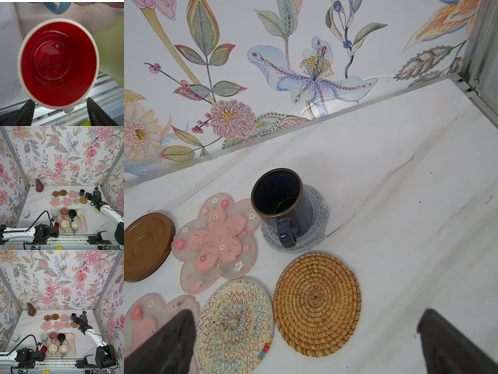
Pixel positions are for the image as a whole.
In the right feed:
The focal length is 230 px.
- In the direction the gripper is pointing, how far off is the navy mug at pixel x=280, y=197?
- The approach-axis offset between the TCP and the navy mug at pixel x=280, y=197 is 218 mm.
- Where is the navy mug at pixel x=280, y=197 left-right relative to the gripper fingers, and how far?
- In the left-right direction, the navy mug at pixel x=280, y=197 is displaced from the claw by 30 mm to the left.
